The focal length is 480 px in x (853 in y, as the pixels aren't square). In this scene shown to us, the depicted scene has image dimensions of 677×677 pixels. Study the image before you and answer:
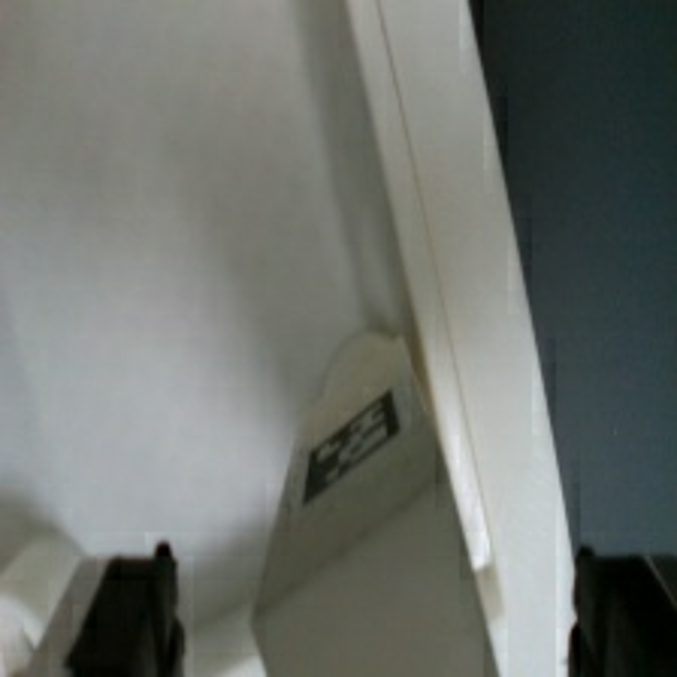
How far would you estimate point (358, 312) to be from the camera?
0.156m

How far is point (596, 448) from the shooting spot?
159mm

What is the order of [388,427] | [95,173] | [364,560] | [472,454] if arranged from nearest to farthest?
1. [364,560]
2. [388,427]
3. [472,454]
4. [95,173]

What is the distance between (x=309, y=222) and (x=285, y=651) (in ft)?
0.291

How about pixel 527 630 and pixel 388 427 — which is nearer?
pixel 388 427

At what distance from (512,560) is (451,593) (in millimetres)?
64

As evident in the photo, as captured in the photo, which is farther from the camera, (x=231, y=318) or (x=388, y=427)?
(x=231, y=318)

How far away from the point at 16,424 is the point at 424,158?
0.473 feet

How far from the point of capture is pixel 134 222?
155mm

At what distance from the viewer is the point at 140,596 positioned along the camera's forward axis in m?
0.075

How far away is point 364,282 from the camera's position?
155 millimetres

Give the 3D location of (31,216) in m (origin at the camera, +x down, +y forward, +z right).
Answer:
(-0.021, 0.156, -0.102)

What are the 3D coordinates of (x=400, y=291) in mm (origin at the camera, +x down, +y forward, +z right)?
(-8, 154, 19)

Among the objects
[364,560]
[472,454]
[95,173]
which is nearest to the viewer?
[364,560]

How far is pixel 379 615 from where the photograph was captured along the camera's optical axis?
79mm

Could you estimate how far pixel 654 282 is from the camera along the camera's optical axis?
15.3 cm

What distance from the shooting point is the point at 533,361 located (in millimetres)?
129

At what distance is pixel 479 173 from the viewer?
0.126 meters

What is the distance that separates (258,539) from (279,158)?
73mm

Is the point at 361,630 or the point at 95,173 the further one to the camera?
the point at 95,173

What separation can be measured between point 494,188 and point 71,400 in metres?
0.140

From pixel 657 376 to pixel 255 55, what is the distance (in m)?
0.142

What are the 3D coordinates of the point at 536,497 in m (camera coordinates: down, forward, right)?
(0.026, 0.133, 0.053)
